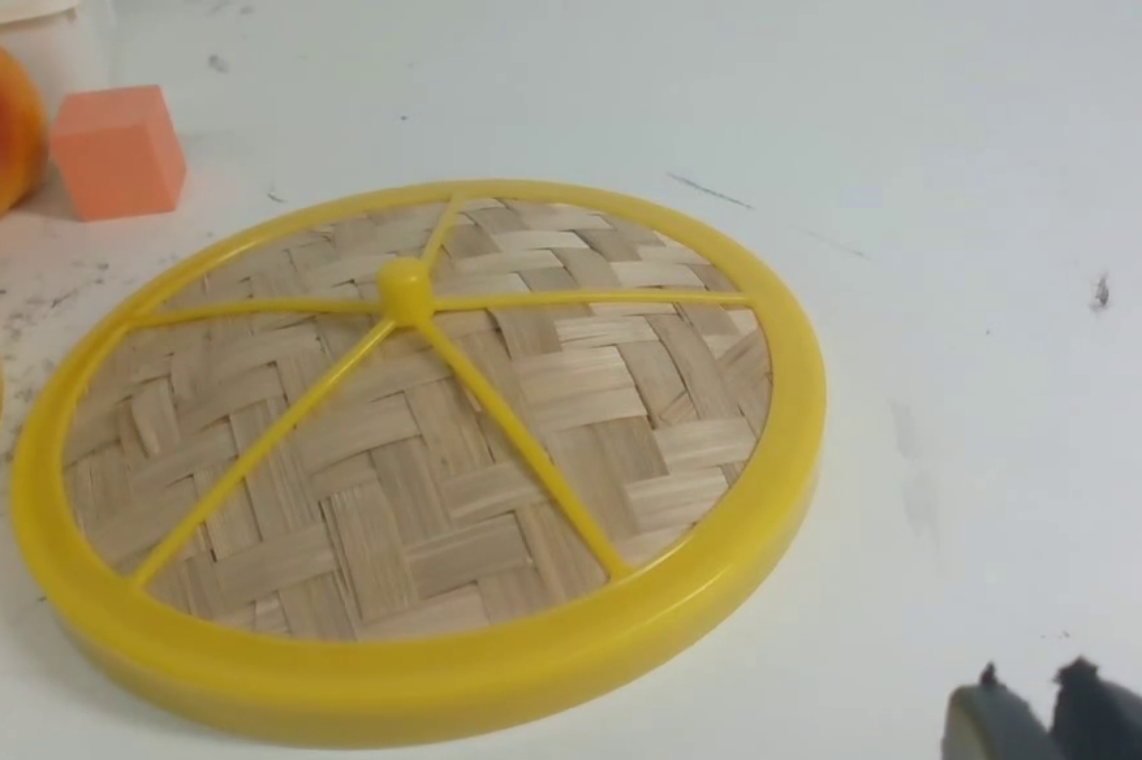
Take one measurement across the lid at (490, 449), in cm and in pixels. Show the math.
Actual size ~ 20.8 cm
Opposite edges: (23, 543), (822, 383)
Size in pixels = sqrt((822 - 23)**2 + (543 - 383)**2) = 815 px
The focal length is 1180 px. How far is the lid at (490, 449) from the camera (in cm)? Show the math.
Distance from the camera = focal length * actual size / size in pixels = 1180 * 20.8 / 815 = 30.1 cm
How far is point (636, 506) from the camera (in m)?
0.28
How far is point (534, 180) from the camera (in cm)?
40.0
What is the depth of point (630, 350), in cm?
31.2
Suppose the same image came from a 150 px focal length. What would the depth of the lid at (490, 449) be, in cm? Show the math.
Distance from the camera = focal length * actual size / size in pixels = 150 * 20.8 / 815 = 3.8 cm
